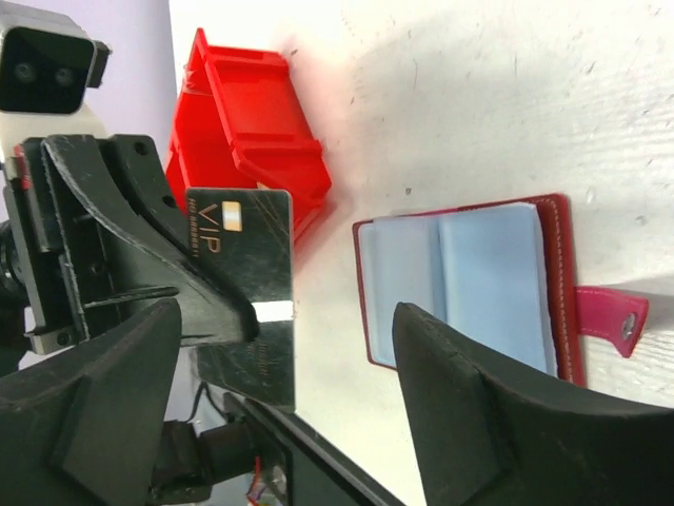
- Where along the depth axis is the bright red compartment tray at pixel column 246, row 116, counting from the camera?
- 34.6cm
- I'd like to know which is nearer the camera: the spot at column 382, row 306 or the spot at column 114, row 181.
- the spot at column 114, row 181
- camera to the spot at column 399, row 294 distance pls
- 29.4cm
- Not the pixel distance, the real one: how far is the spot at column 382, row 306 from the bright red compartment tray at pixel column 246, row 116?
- 17.6cm
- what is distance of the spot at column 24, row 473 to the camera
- 5.9cm
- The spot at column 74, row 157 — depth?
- 18.9cm
